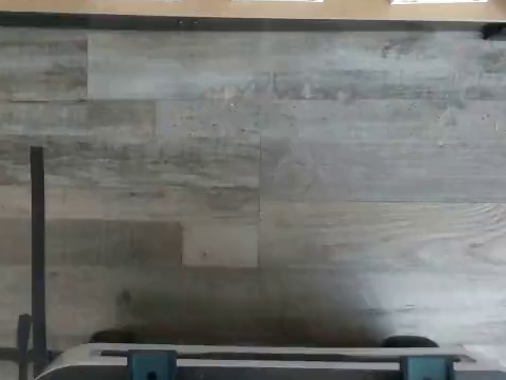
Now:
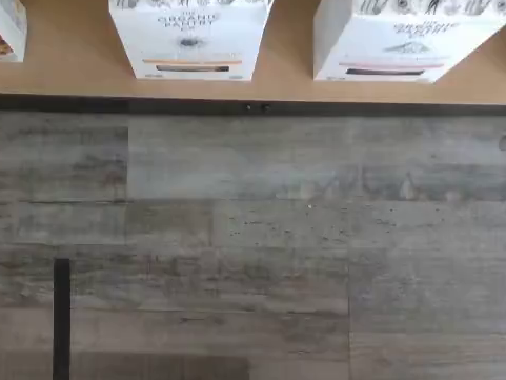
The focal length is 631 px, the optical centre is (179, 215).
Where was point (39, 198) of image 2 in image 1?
[17, 98]
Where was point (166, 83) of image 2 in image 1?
[114, 2]
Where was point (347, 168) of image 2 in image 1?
[262, 74]
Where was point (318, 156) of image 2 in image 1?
[239, 64]
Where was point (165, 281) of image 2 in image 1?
[118, 164]
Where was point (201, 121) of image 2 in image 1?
[146, 35]
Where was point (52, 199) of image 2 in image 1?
[27, 99]
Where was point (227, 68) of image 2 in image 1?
out of view
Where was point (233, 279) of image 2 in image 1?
[171, 162]
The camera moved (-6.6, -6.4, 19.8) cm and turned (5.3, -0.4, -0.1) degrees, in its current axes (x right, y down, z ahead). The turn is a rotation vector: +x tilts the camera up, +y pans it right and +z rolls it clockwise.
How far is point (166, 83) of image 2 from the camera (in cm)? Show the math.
In image 1: (114, 2)
Lens distortion: small
Without the rotation = (114, 2) rotated by (-5.3, 0.4, 0.1) degrees = (120, 65)
Parallax in x = 120 - 166 = -46 px
Pixels from centre = 120 - 179 = -59 px
Depth = (focal length * move right - pixels from centre * move ahead) / parallax = (631 * (-6.6) - (-59) * 19.8) / (-46) = (-4164.6 - (-1168.2)) / (-46) = -2996.4 / (-46) = 65.1 cm
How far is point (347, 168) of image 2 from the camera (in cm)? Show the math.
In image 1: (262, 74)
Lens distortion: small
Without the rotation = (262, 74) rotated by (-5.3, 0.4, 0.1) degrees = (265, 134)
Parallax in x = 265 - 347 = -82 px
Pixels from centre = 265 - 179 = 86 px
Depth = (focal length * move right - pixels from centre * move ahead) / parallax = (631 * (-6.6) - 86 * 19.8) / (-82) = (-4164.6 - 1702.8) / (-82) = -5867.4 / (-82) = 71.6 cm
